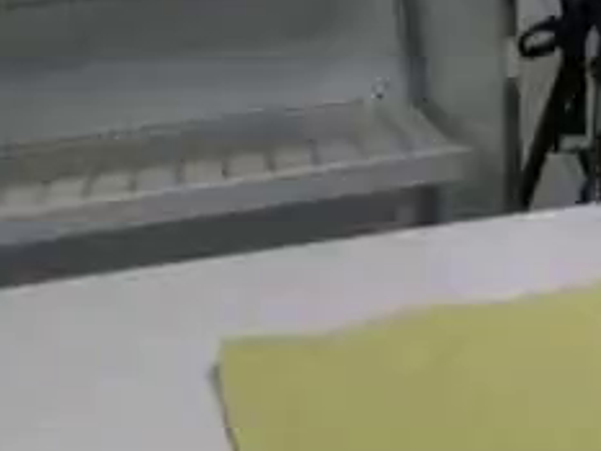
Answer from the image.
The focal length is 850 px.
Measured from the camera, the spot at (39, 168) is 47.4 inches away.
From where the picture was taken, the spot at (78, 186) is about 43.1 inches away.
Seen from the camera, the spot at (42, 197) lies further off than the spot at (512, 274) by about 22.7 inches.
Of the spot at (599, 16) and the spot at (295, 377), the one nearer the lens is the spot at (295, 377).
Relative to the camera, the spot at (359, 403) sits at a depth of 14.5 inches.
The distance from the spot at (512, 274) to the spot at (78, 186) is 28.7 inches.
